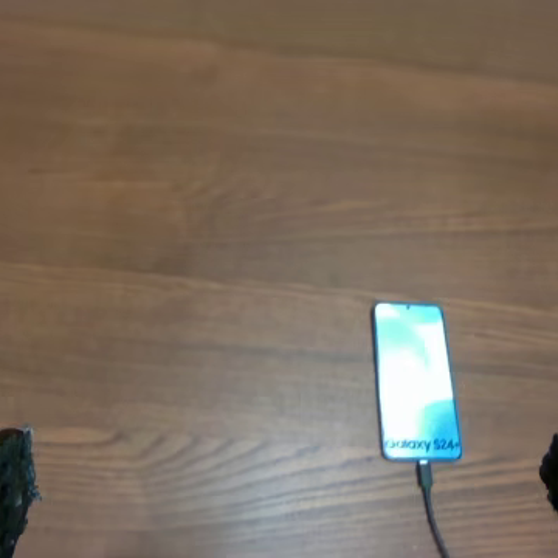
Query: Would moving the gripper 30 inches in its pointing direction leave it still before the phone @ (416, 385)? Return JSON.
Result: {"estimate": false}
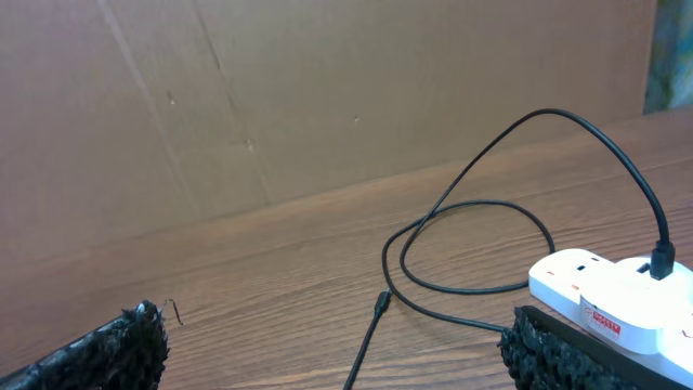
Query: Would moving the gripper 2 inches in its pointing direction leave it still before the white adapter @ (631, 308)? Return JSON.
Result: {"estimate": true}
